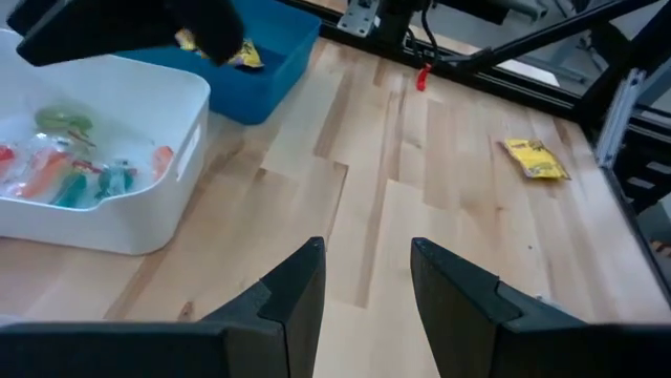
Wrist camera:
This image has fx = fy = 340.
between point 111,233 and point 392,132 which is further from camera
Tell me briefly.

Point 392,132 is further away.

Between point 239,284 and point 519,245, which is nearer the lens? Tell me briefly.

Point 239,284.

Tell me which of point 111,132 and point 201,298 is more distant from the lens. Tell me briefly.

That's point 111,132.

